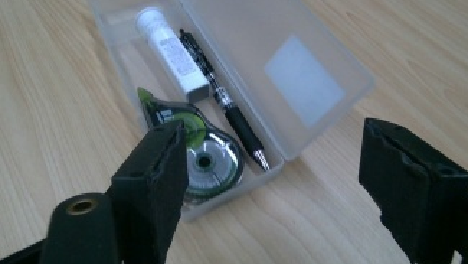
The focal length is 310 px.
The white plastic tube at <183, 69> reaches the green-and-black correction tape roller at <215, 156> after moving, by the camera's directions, 26 millimetres to the right, 60 millimetres down and 28 millimetres back.
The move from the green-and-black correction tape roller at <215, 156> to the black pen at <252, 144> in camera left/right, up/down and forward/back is 24 millimetres to the right, 6 millimetres up and 16 millimetres forward.
